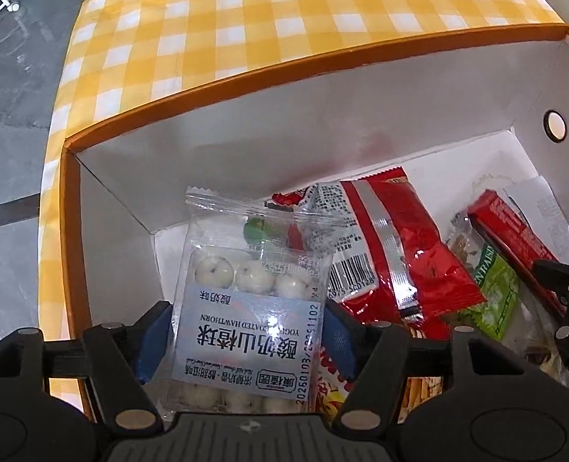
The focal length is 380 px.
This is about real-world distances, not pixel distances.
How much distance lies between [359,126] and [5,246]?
836 mm

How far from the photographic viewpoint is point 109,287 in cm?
15.5

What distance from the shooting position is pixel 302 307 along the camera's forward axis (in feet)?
0.463

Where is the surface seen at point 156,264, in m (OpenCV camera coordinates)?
(-0.082, 0.022, 0.235)

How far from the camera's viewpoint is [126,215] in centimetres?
20.5

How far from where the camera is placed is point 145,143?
0.163 metres

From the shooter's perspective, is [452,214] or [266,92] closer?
[266,92]

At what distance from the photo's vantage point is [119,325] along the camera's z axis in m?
0.100

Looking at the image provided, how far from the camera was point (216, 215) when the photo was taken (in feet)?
0.524

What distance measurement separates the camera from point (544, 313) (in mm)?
199

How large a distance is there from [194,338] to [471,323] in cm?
14.5

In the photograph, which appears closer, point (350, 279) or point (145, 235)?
point (350, 279)

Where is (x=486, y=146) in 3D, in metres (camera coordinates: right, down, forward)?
(0.155, -0.062, 0.257)

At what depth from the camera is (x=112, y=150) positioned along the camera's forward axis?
0.159 m

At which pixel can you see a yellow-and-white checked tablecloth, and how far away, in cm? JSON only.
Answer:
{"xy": [274, 8], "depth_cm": 32.6}

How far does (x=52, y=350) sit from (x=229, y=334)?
0.221 ft

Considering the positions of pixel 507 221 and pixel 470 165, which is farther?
pixel 470 165

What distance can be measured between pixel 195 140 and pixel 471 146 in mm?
202
